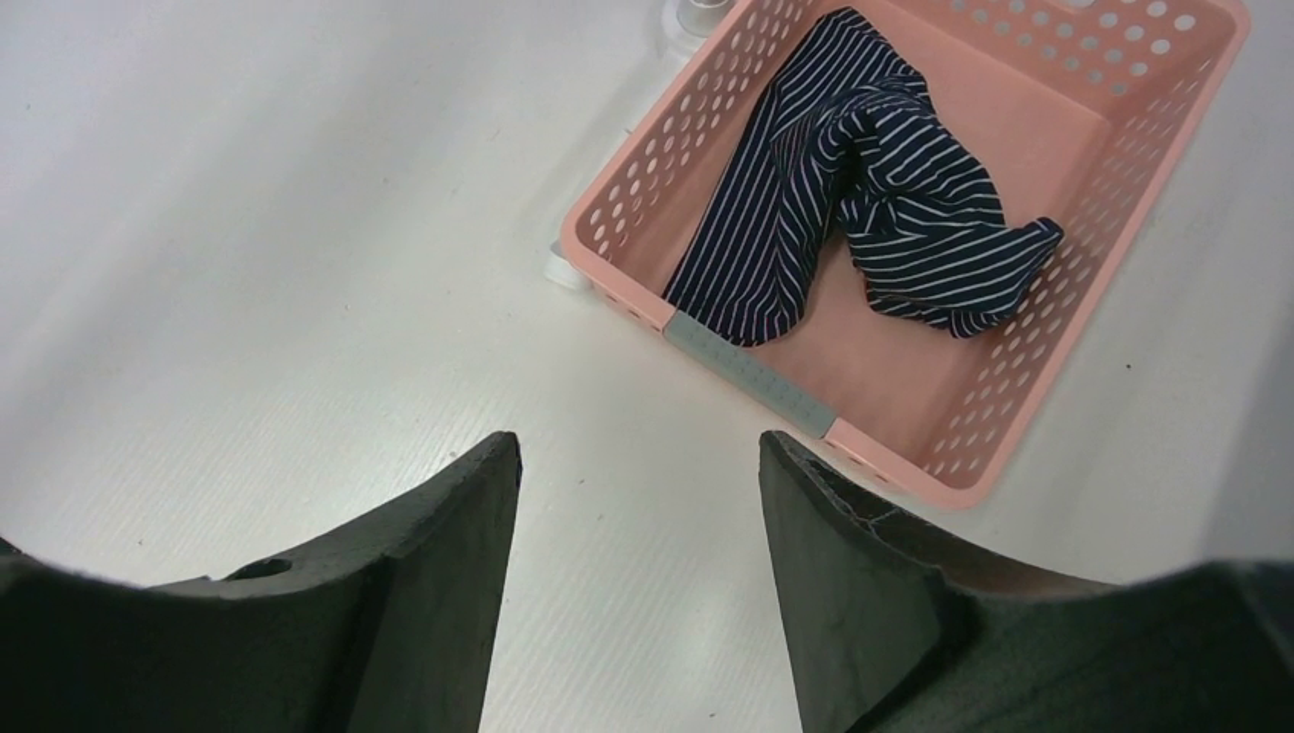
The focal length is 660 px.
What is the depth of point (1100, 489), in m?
0.339
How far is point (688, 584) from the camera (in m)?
0.331
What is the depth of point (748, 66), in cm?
36.6
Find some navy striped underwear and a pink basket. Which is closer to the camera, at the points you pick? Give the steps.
Navy striped underwear: pixel (850, 164), depth ≈ 30.8 cm
Pink basket: pixel (1076, 83), depth ≈ 38.4 cm
Comparison: 30.8 < 38.4
Closer to the camera: navy striped underwear
